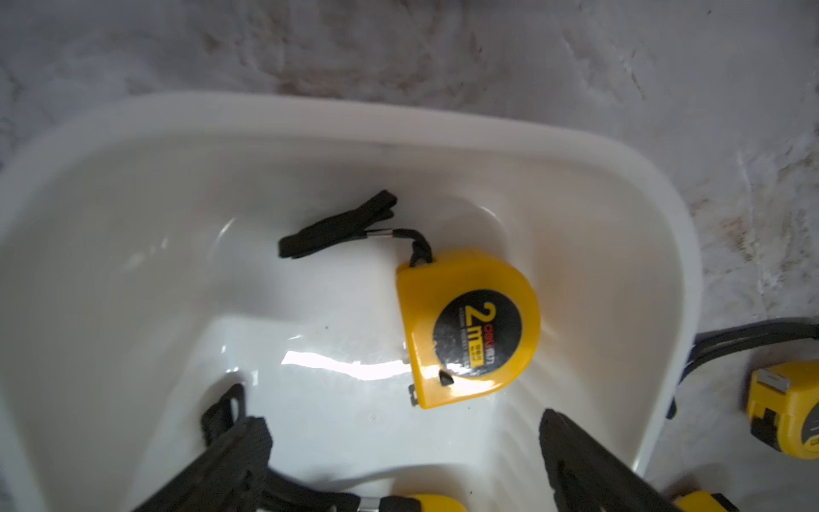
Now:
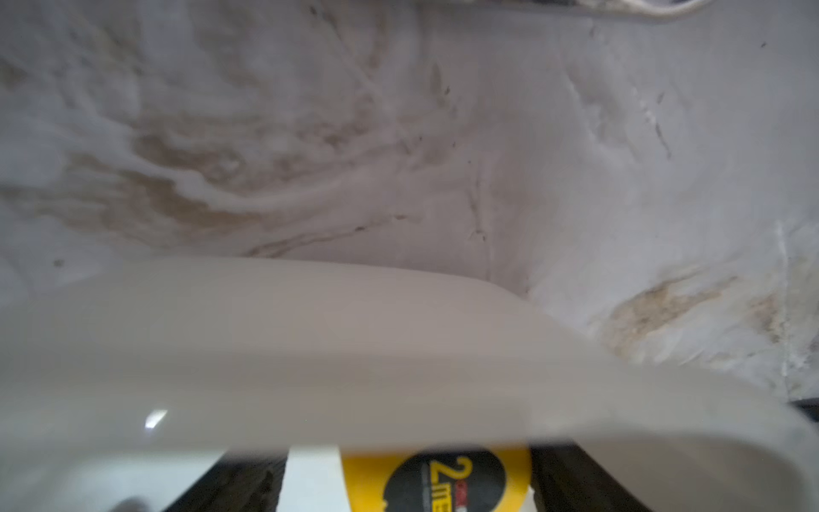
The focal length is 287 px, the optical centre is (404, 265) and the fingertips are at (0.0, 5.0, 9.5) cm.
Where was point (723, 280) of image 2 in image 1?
[696, 202]
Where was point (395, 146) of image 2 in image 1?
[444, 90]
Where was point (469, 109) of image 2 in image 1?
[495, 63]
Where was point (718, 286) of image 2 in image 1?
[693, 207]
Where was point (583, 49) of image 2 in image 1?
[574, 18]
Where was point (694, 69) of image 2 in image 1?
[657, 32]
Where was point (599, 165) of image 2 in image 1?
[590, 104]
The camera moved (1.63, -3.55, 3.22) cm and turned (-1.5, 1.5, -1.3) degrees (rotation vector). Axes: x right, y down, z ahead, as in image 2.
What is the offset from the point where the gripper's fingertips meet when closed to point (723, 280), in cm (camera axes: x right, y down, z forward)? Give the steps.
Same point in image 1: (696, 202)
Lens distortion: small, but non-square pixels can throw off triangulation
Depth ≈ 11.2 cm
Right of the camera = (x - centre x) · depth / focal length = (723 - 404) · 11.2 / 287 = 12.4 cm
Down from the camera = (y - centre y) · depth / focal length = (280 - 265) · 11.2 / 287 = 0.6 cm
Offset = (right, down, depth) - fingertips = (12.4, 0.6, 11.2) - (0.0, 5.0, 9.5) = (12.4, -4.4, 1.7) cm
Would closing now pinch that exact spot? no
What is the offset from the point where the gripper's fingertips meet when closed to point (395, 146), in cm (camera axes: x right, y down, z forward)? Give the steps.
Same point in image 1: (444, 90)
Lens distortion: small, but non-square pixels can throw off triangulation
Depth ≈ 7.6 cm
Right of the camera ≈ -0.3 cm
Down from the camera ≈ -3.0 cm
Offset = (right, down, depth) - fingertips = (-0.3, -3.0, 7.6) - (0.0, 5.0, 9.5) = (-0.3, -8.0, -1.9) cm
Would closing now pinch that exact spot? no
